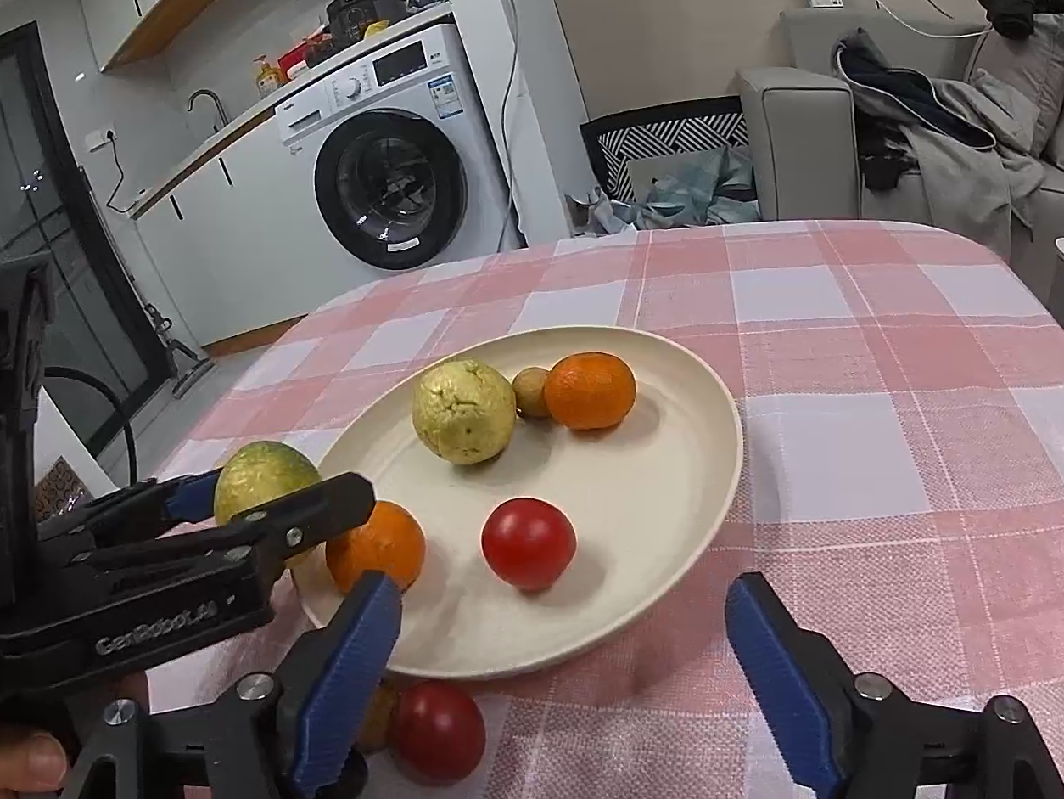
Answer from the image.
Suppose a person claims the small brown fruit at x=531, y=381 is closer to the lens than the red tomato at x=527, y=535. Is that person wrong or right? Answer: wrong
Does `assert z(the red tomato at x=527, y=535) >= z(the small brown fruit at x=531, y=381)` pass, with z the distance along the camera's optical axis? Answer: no
